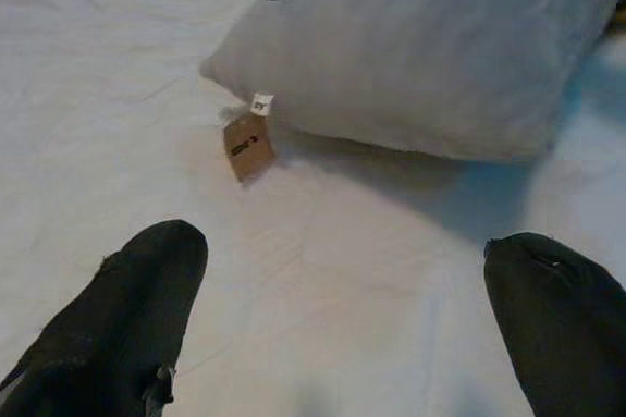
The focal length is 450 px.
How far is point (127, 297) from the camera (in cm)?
6.8
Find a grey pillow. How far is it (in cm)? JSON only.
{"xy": [441, 53], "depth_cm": 20.8}
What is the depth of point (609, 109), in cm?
31.1
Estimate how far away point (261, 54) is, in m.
0.291
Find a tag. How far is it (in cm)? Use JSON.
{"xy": [245, 135], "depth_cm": 32.5}
